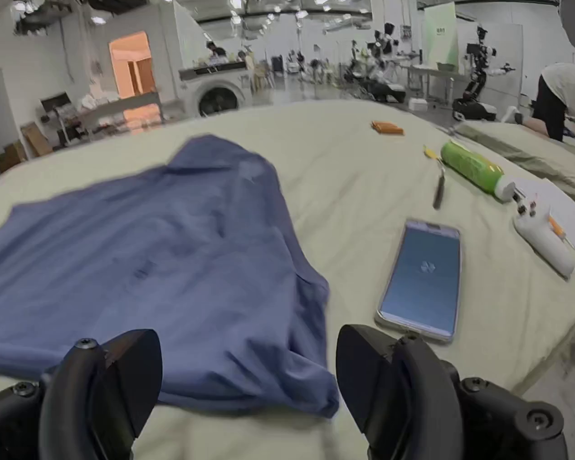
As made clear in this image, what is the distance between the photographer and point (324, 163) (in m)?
0.477

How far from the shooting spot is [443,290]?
21.0 centimetres

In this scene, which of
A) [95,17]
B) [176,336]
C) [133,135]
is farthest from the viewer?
[95,17]

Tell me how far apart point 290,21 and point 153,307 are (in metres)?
8.789

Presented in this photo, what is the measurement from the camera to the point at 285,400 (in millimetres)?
143

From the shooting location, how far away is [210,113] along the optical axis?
2.071m

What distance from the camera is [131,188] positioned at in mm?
418

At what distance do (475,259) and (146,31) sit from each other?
7.762 m

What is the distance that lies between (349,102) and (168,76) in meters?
6.544

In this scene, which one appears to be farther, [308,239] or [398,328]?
[308,239]

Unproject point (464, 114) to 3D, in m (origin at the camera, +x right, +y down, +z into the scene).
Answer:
(2.732, -1.656, 3.075)

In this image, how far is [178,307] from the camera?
21.3cm

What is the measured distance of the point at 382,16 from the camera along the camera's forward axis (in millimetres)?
4957

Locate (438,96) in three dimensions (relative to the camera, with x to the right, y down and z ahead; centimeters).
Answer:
(356.4, -294.0, 480.2)

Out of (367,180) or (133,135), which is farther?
(133,135)

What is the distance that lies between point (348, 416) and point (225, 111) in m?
2.368

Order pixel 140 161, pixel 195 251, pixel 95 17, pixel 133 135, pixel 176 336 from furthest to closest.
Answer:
pixel 95 17, pixel 133 135, pixel 140 161, pixel 195 251, pixel 176 336

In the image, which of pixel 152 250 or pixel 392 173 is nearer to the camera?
pixel 152 250

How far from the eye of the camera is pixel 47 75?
3469 millimetres

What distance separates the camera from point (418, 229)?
28.3 cm

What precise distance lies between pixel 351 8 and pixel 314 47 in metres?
2.035

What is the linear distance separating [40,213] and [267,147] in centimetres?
55.6

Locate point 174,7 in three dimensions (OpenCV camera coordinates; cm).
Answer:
(-270.0, -573.9, 448.1)
